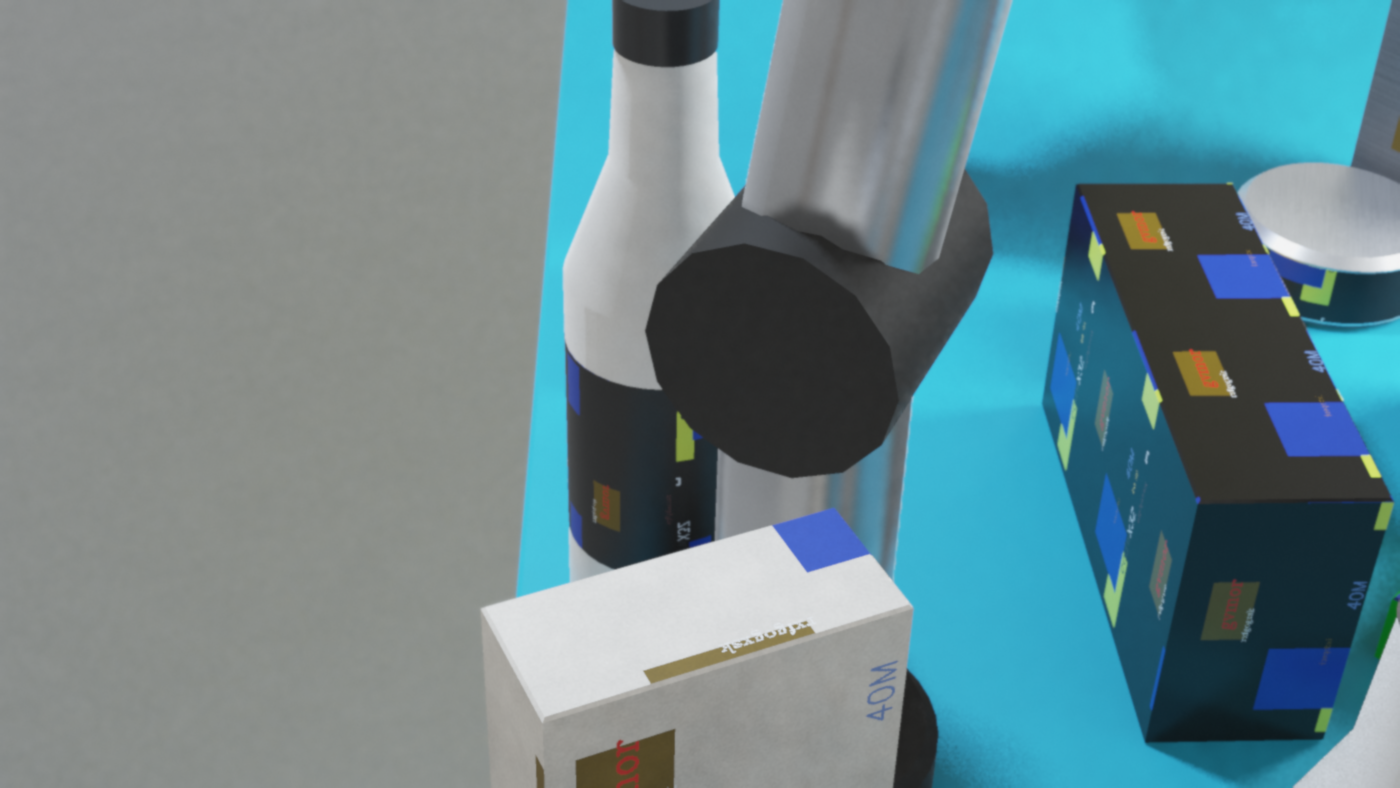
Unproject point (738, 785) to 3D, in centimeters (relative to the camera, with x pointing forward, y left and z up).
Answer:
(44.5, -0.9, -8.7)

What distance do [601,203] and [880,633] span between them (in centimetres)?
19.3

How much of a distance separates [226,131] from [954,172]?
2.428m

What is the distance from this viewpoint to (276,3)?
3.093 metres

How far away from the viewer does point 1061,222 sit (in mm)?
897

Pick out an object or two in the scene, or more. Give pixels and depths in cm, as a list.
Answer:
- box (1208,466): 59.4 cm

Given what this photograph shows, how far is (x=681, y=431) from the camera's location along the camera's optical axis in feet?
1.987

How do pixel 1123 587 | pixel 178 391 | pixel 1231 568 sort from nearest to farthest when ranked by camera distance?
pixel 1231 568 → pixel 1123 587 → pixel 178 391

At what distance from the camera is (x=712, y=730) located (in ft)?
1.412

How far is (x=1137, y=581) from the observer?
2.123 feet

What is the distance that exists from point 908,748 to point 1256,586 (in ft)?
0.383

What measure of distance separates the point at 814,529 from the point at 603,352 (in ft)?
0.507

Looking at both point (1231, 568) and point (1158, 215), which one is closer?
point (1231, 568)

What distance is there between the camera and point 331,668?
193.1 cm

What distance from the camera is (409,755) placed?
1.842 meters

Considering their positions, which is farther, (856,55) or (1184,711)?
(1184,711)

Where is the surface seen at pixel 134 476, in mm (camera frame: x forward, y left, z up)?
(2159, 612, -89)

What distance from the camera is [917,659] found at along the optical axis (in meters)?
0.670
